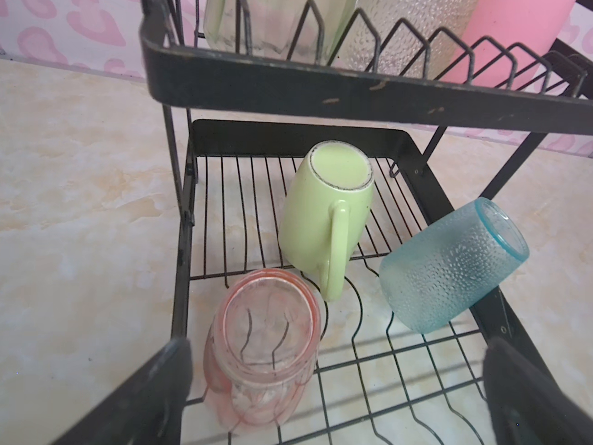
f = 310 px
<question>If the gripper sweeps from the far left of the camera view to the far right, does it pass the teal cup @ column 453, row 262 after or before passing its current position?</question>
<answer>after</answer>
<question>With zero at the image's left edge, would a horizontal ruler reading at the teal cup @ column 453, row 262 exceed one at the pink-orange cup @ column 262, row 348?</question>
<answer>yes</answer>
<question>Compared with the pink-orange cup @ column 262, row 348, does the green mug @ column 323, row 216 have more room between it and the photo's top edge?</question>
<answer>no</answer>
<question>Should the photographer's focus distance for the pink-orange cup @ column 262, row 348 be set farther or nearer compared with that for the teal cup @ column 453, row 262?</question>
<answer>nearer</answer>
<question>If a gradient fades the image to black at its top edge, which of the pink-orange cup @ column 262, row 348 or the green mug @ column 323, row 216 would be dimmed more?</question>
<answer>the green mug</answer>
